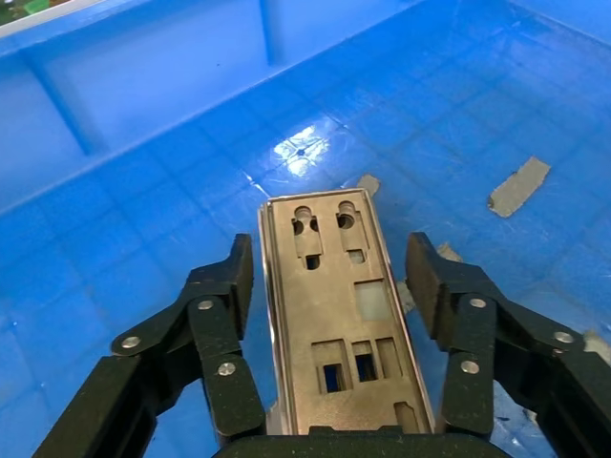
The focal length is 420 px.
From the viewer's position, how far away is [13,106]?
0.202m

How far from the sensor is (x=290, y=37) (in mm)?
286

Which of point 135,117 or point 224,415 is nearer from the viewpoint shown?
point 224,415

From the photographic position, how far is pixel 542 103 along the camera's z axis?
0.896 feet

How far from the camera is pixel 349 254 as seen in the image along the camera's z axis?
6.88 inches

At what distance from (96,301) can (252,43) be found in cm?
18.4

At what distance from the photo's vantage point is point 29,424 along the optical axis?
0.545 feet

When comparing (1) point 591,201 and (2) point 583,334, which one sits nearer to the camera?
(2) point 583,334

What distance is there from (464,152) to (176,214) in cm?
17.2

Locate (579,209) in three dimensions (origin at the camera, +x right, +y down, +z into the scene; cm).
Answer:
(14.6, -1.0, 22.1)

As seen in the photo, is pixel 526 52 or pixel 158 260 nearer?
pixel 158 260

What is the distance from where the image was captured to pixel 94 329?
190mm

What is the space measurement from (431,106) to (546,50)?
11.4 centimetres

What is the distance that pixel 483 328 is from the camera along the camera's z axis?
0.105m

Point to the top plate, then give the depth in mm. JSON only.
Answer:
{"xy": [325, 304], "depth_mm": 158}

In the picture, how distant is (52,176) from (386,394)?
21.8cm

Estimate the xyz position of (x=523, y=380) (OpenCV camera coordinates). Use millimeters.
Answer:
(57, 40, 109)

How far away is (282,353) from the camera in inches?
5.85
